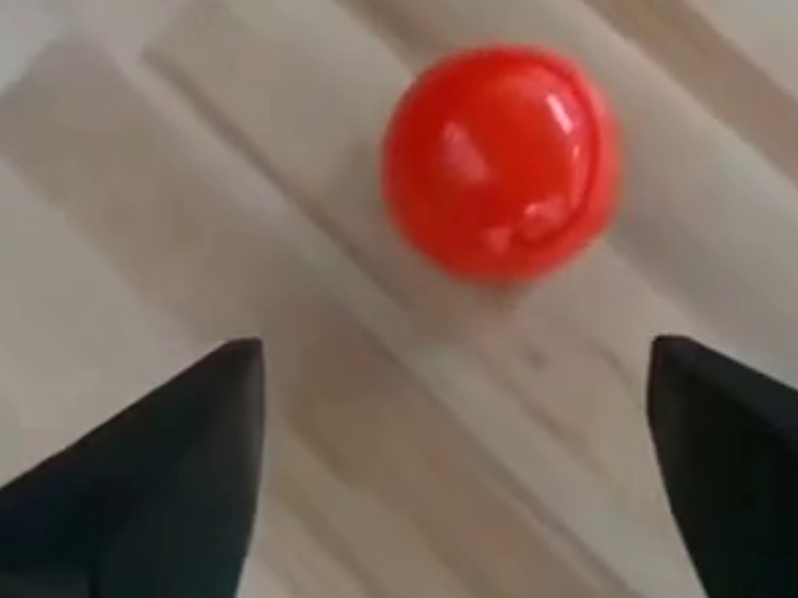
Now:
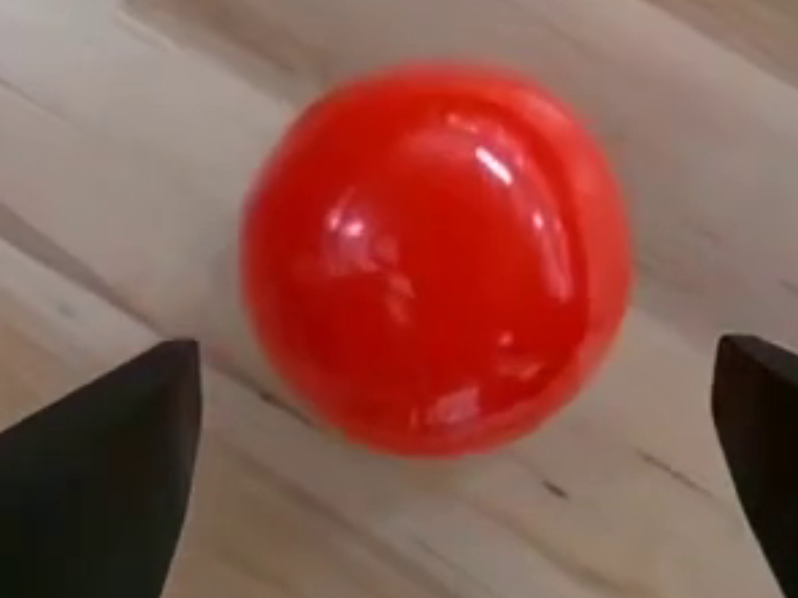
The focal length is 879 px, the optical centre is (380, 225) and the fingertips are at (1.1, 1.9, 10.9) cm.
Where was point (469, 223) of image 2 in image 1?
[533, 136]
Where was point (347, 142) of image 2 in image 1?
[467, 78]
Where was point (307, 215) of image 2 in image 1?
[437, 114]
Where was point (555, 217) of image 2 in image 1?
[584, 151]
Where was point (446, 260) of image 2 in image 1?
[516, 154]
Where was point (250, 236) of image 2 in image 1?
[392, 126]
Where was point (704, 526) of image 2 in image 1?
[625, 400]
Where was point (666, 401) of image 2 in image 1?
[616, 314]
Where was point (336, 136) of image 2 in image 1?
[459, 74]
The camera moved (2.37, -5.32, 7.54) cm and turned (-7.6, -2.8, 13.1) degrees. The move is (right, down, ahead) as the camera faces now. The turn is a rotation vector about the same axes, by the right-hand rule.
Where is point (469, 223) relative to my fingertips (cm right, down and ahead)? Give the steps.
Match in image 1: (533, 136)
Lens distortion: small
Without the rotation = (533, 136) rotated by (7.6, 2.8, -13.1) degrees = (543, -23)
Shift in y = -23 - 223 = -246 px
Pixels from centre = -23 - 225 = -248 px
Depth = (focal length * move down - pixels from centre * move ahead) / shift = (879 * (-5.32) - (-248) * 7.54) / (-246) = (-4676.28 - (-1869.92)) / (-246) = -2806.36 / (-246) = 11.4 cm
Right of the camera = (x - centre x) * depth / focal length = (469 - 380) * 11.4 / 879 = 1.2 cm
Down from the camera = (y - centre y) * depth / focal length = (223 - 225) * 11.4 / 879 = 0.0 cm
Offset = (right, down, depth) - fingertips = (1.2, 0.0, 11.4) - (1.1, 1.9, 10.9) = (0.1, -1.9, 0.5) cm
Between the fingers? maybe
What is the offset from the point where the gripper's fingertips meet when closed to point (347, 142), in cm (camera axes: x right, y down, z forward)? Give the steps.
Match in image 1: (467, 78)
Lens distortion: small
Without the rotation = (467, 78) rotated by (7.6, 2.8, -13.1) degrees = (463, -67)
Shift in y = -67 - 142 = -209 px
Pixels from centre = -67 - 225 = -292 px
Depth = (focal length * move down - pixels from centre * move ahead) / shift = (879 * (-5.32) - (-292) * 7.54) / (-209) = (-4676.28 - (-2201.68)) / (-209) = -2474.6 / (-209) = 11.8 cm
Right of the camera = (x - centre x) * depth / focal length = (347 - 380) * 11.8 / 879 = -0.4 cm
Down from the camera = (y - centre y) * depth / focal length = (142 - 225) * 11.8 / 879 = -1.1 cm
Offset = (right, down, depth) - fingertips = (-0.4, -1.1, 11.8) - (1.1, 1.9, 10.9) = (-1.5, -3.0, 0.9) cm
Between the fingers? no
